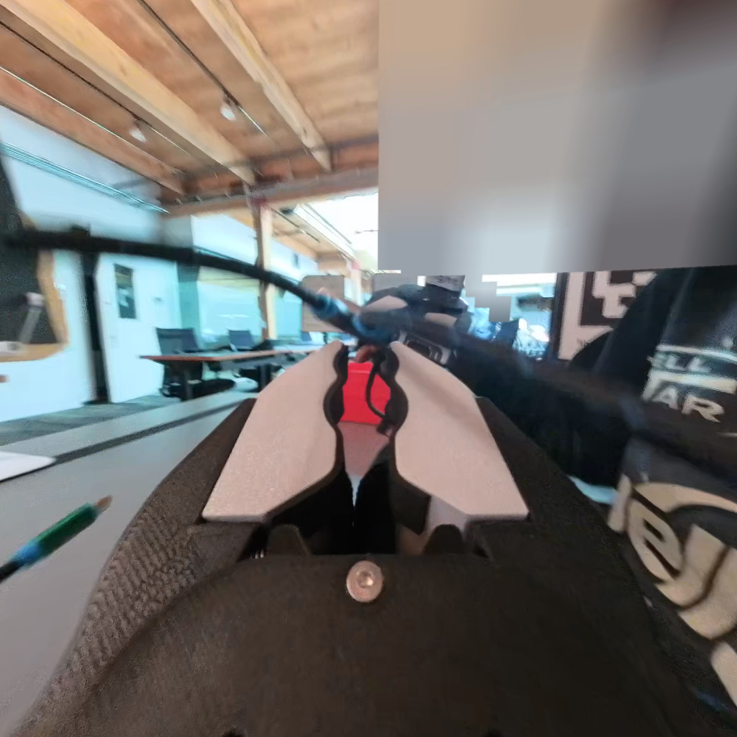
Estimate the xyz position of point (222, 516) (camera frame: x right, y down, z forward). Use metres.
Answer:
(-0.030, 0.030, 0.063)

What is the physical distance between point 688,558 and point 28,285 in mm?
769

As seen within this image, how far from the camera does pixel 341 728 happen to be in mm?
37

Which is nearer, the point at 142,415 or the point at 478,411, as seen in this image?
the point at 478,411

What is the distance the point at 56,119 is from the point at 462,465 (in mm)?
5474

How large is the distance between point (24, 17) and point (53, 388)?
11.634 ft

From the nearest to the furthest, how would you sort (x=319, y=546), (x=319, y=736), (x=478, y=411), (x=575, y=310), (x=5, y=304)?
1. (x=319, y=736)
2. (x=478, y=411)
3. (x=319, y=546)
4. (x=5, y=304)
5. (x=575, y=310)

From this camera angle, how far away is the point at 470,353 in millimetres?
333

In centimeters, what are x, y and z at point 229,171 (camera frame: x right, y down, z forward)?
(-216.0, -306.2, 481.3)

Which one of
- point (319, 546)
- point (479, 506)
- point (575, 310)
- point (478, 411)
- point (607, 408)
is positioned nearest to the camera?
point (479, 506)

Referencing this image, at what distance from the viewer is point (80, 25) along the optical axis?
2465 mm

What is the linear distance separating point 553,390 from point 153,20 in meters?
4.118

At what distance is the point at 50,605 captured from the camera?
19.6 centimetres

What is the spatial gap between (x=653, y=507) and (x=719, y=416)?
3.12 inches

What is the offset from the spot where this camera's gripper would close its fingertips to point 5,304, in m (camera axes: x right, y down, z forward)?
(-0.488, -0.076, 0.273)

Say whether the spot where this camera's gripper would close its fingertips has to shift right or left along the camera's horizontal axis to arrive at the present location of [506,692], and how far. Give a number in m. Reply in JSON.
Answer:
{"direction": "right", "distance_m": 0.018}

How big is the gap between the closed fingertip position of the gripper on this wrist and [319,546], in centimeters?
16.0

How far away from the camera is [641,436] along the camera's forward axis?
0.260 metres

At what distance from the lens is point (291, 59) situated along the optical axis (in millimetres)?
2913

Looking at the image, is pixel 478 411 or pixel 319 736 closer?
pixel 319 736

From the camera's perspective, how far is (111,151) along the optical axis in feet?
12.886

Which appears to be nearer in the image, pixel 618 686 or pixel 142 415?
pixel 618 686

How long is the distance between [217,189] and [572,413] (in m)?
6.087

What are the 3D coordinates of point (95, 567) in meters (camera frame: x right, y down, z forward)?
(-0.204, 0.148, 0.230)

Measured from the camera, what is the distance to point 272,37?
8.832 ft

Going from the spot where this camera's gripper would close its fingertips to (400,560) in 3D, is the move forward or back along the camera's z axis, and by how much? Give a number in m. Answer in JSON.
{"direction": "back", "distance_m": 0.091}

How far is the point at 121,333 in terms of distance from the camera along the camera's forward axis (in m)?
4.527
